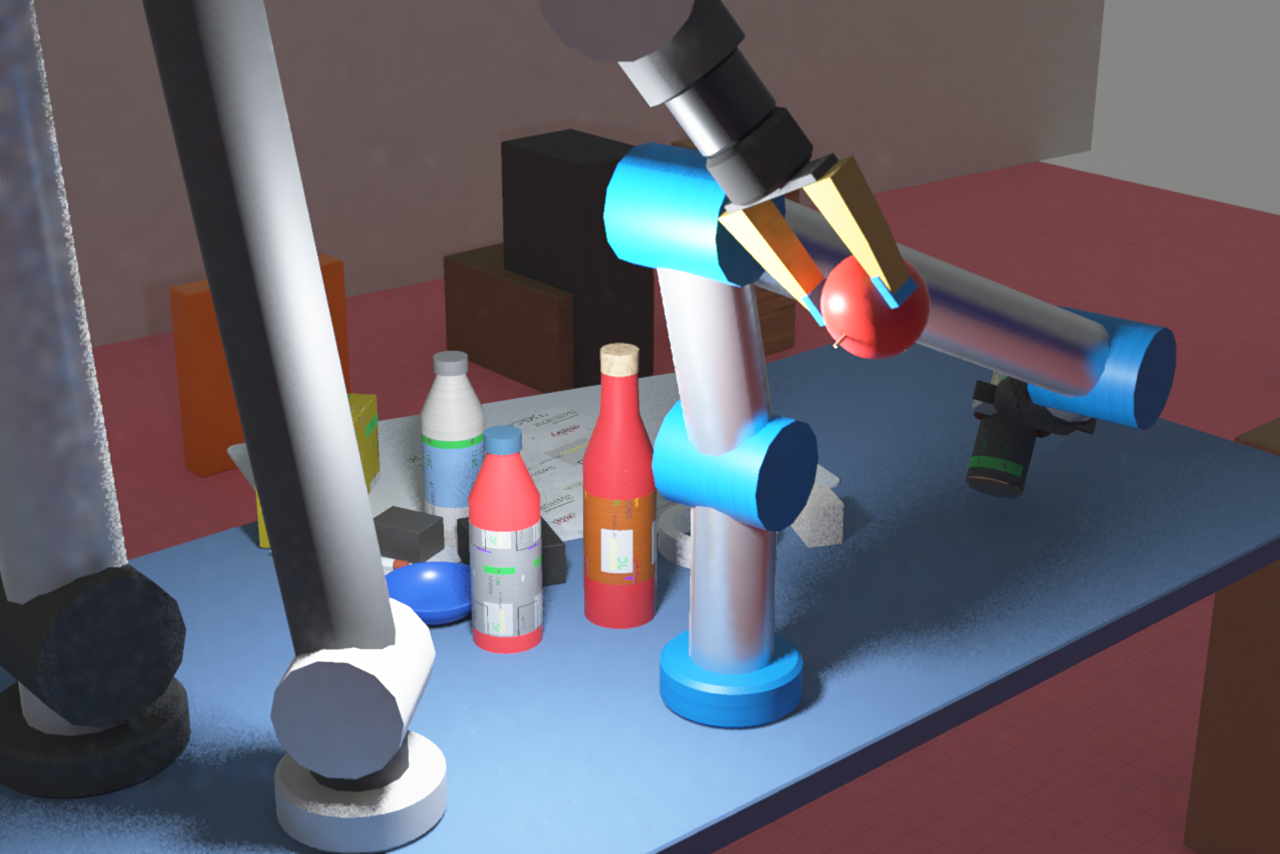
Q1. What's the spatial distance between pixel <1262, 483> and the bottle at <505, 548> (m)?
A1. Somewhere around 0.79 m.

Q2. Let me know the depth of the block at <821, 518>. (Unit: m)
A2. 1.69 m or so.

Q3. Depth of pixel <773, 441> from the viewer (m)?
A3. Around 1.32 m.

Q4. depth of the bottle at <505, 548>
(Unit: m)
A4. Estimated at 1.47 m.

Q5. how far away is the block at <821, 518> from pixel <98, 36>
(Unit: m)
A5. ~3.49 m

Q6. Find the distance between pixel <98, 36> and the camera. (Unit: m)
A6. Depth: 4.66 m.

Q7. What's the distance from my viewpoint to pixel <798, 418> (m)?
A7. I'd say 1.99 m.

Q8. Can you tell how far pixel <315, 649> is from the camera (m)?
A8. The camera is 1.22 m from pixel <315, 649>.

